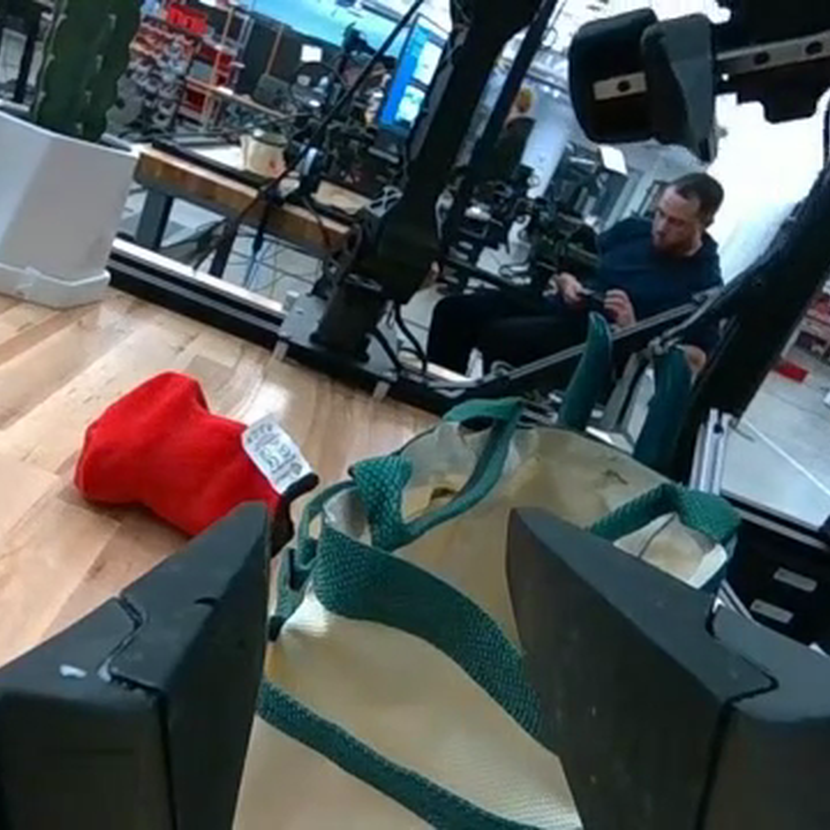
1. How far ahead, along the approach direction, is the red glove from the gripper fingers?
The red glove: 26.8 centimetres.
2. Is the small white tag within a radius of 50 centimetres around the gripper fingertips? (yes/no)
Yes.
3. Check: the red glove lies to the left of the end effector? (yes/no)
Yes.
